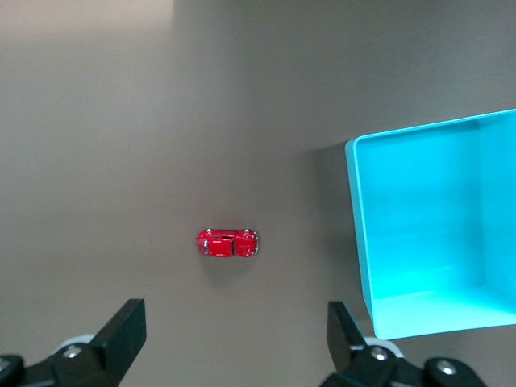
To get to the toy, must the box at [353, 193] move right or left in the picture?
Left

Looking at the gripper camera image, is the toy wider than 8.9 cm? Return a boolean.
False

